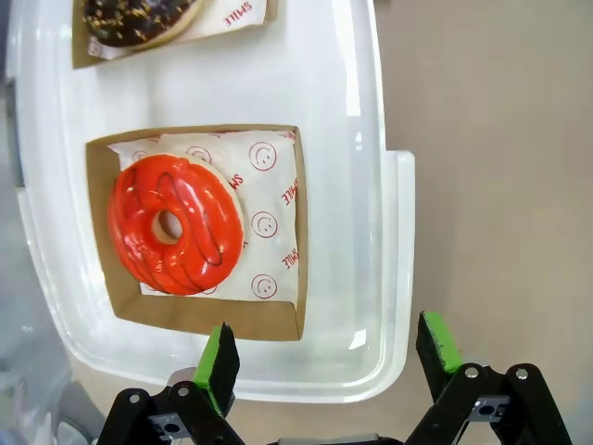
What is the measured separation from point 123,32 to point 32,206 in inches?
7.11

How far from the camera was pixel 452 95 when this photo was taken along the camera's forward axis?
7.26 inches

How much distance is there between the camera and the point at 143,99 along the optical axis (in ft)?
0.65

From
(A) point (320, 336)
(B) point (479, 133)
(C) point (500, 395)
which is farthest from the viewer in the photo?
(A) point (320, 336)

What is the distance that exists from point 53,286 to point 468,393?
324 mm

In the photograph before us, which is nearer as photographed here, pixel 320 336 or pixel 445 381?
pixel 445 381

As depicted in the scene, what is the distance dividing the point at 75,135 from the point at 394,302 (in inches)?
10.27

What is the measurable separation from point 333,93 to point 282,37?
4.6cm

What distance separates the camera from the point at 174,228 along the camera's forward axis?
0.20 metres

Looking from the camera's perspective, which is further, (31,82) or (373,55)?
(31,82)

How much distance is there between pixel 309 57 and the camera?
0.18 metres

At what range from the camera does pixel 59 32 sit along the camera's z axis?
0.19m

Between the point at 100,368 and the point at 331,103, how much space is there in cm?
29.7

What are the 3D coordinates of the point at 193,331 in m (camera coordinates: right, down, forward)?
(-0.070, 0.071, 0.214)

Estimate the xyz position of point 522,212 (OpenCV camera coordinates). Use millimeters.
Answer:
(159, -10, 199)

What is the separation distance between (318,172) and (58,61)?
0.752ft

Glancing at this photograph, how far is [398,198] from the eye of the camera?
181 millimetres

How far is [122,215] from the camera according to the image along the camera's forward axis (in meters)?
0.19

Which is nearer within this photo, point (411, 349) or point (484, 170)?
point (484, 170)

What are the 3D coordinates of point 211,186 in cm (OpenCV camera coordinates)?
(-4.7, -2.3, 18.4)

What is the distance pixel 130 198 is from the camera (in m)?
0.18

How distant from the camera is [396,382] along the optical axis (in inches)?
9.88

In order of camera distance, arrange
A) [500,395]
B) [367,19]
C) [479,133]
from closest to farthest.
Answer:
[500,395]
[367,19]
[479,133]
